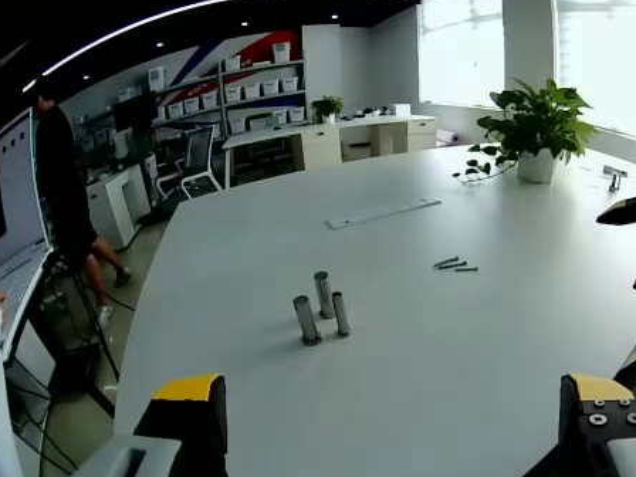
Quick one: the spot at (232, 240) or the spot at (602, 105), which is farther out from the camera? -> spot at (602, 105)
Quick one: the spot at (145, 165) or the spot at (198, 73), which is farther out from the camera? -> spot at (198, 73)
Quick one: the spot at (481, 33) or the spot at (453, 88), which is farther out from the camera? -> spot at (453, 88)
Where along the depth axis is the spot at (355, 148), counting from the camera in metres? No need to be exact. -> 4.8
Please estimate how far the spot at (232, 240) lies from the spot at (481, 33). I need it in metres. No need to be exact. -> 3.7
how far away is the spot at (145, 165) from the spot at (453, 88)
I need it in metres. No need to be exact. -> 4.3
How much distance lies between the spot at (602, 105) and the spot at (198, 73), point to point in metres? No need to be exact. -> 6.1
